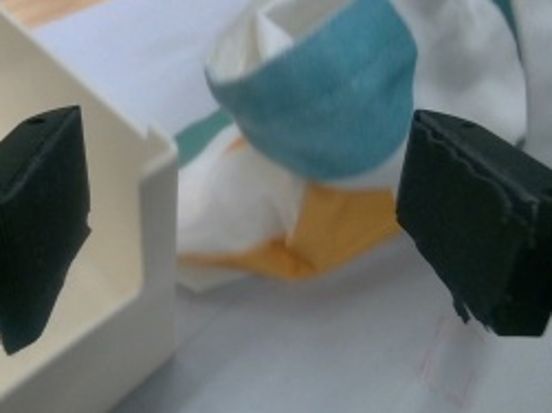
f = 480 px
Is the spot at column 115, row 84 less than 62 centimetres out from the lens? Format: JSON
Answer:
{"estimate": true}
